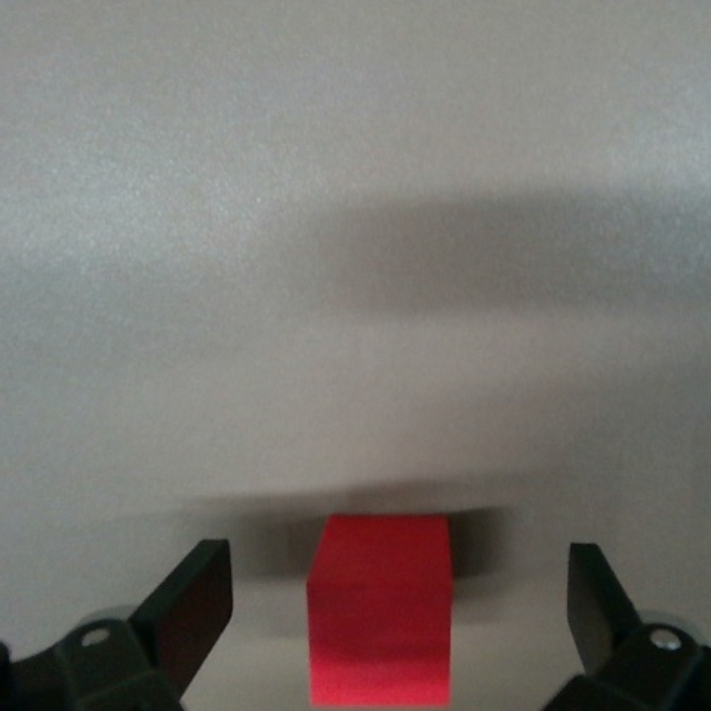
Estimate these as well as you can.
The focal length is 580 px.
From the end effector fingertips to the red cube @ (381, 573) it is 2.6 cm.
